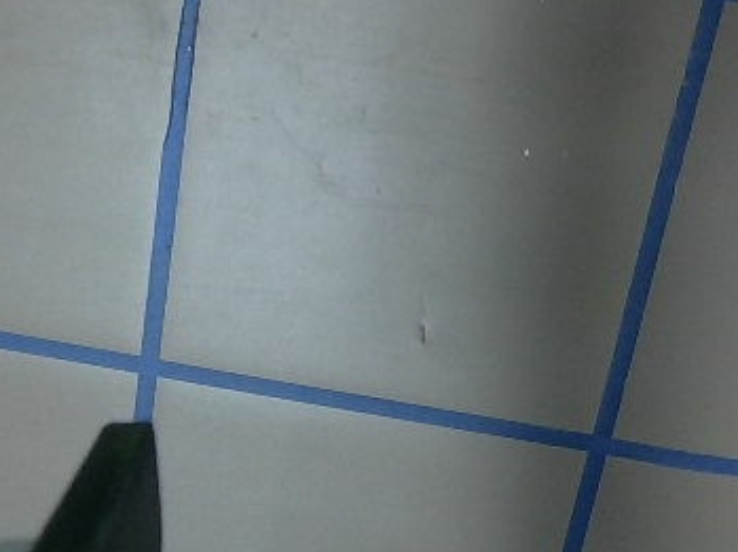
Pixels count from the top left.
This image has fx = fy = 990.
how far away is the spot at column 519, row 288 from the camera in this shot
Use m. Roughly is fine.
0.50 m

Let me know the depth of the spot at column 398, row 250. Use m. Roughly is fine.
0.50 m

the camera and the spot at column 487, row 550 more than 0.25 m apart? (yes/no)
yes

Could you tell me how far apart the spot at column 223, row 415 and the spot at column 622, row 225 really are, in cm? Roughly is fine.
23 cm

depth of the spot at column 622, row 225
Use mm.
486 mm

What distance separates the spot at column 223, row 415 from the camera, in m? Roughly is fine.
0.53 m

